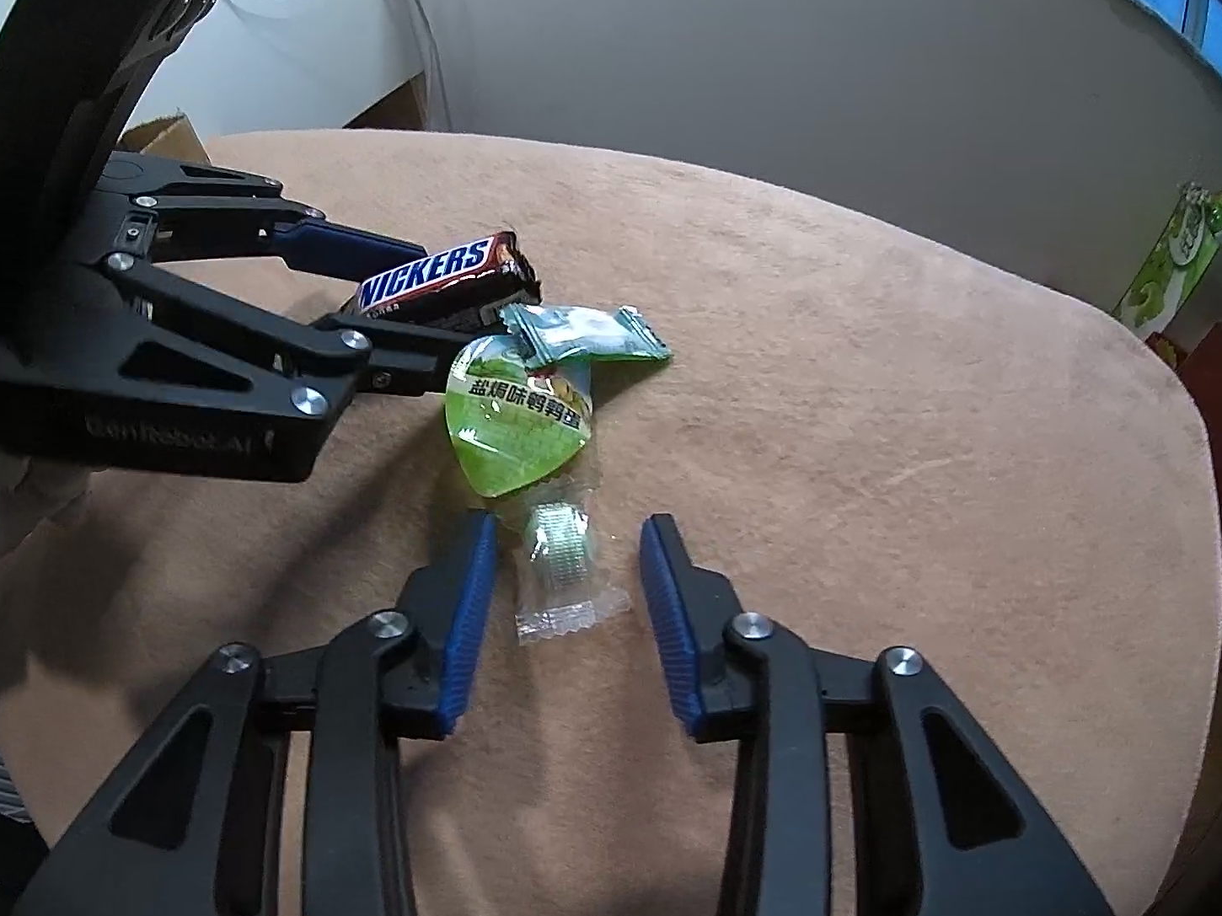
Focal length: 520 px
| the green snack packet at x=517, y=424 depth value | 12.8 cm |
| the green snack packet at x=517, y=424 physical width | 3.8 cm |
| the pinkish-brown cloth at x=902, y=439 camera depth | 13.1 cm |
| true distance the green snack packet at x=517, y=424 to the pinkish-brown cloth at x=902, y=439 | 11.2 cm |
